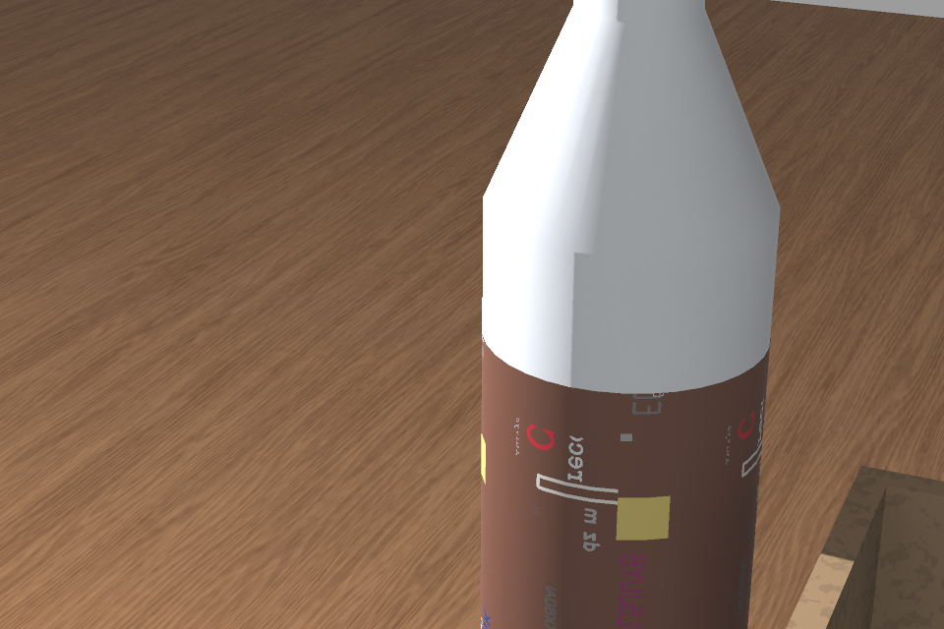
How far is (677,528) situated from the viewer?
44.6 cm

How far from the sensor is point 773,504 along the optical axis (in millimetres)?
2330

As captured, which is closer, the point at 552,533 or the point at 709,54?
the point at 709,54

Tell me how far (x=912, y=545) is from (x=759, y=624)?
1.664 meters

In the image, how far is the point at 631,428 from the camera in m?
0.433

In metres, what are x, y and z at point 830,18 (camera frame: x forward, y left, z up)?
(4.729, -0.969, 0.802)

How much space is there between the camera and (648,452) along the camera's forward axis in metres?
0.435

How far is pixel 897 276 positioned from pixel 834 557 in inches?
107.30

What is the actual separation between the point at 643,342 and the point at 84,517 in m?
1.967

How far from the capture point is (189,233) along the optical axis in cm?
324.0

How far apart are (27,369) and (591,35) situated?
240.2 cm

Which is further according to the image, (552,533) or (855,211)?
(855,211)

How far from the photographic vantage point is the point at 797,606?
0.397m

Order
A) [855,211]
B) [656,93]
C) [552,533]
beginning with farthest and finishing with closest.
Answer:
1. [855,211]
2. [552,533]
3. [656,93]

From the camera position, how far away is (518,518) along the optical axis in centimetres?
45.7

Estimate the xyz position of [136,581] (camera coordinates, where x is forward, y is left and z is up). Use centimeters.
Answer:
(215.3, 41.3, -32.9)

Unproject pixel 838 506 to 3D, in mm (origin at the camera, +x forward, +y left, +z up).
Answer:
(2326, -487, -256)

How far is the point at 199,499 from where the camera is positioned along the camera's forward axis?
2.338 m

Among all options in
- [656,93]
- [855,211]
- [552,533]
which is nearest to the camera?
[656,93]

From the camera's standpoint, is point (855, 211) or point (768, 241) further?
point (855, 211)

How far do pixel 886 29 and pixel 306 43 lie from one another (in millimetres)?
1525

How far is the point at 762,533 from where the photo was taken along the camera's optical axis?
7.424 feet

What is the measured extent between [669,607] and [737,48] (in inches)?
161.51
